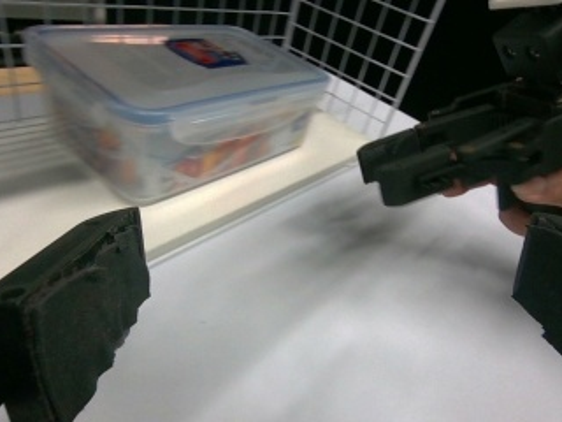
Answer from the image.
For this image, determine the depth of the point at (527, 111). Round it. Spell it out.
Twenty centimetres
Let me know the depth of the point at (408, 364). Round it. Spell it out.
Twenty-one centimetres
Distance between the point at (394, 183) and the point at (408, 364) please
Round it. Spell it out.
Ten centimetres
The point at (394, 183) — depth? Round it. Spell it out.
Twenty centimetres
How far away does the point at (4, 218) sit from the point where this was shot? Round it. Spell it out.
Twenty-one centimetres
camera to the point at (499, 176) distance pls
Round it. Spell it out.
Nineteen centimetres
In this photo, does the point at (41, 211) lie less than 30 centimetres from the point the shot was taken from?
Yes
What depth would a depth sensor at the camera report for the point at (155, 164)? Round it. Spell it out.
Twenty-three centimetres
